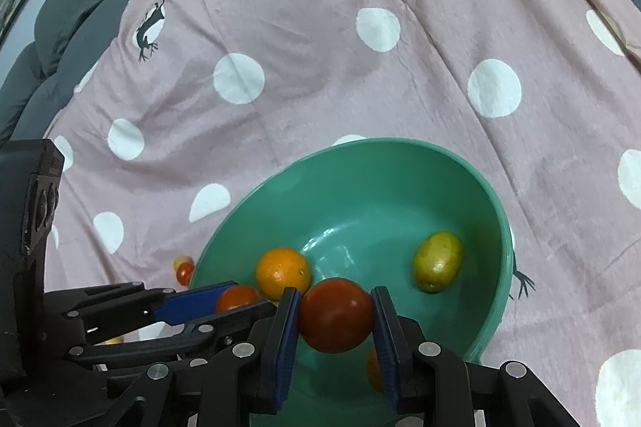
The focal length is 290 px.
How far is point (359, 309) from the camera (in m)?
0.105
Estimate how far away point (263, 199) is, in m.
0.240
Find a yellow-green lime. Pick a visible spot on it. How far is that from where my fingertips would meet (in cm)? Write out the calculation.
Where the fingertips would meet: pixel (338, 299), depth ≈ 12.9 cm
Yellow-green lime: pixel (438, 261), depth ≈ 18.0 cm
Forward = object depth − fingertip depth = 18.0 − 12.9 = 5.1 cm
Right of the fingertips ≈ 6.5 cm
Down from the fingertips ≈ -0.9 cm
Total distance = √(forward² + right² + down²) = √(5.1² + 6.5² + (-0.9)²) = 8.3 cm
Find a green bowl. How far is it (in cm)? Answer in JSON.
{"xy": [489, 198], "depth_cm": 13.7}
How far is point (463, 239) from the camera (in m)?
0.191
